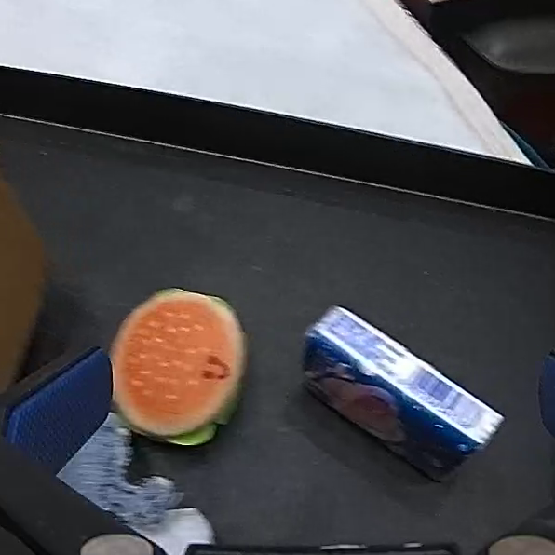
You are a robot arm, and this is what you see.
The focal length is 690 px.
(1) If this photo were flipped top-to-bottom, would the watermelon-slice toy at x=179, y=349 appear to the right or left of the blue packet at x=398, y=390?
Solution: left
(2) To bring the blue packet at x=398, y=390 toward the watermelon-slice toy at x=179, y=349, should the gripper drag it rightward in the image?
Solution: no
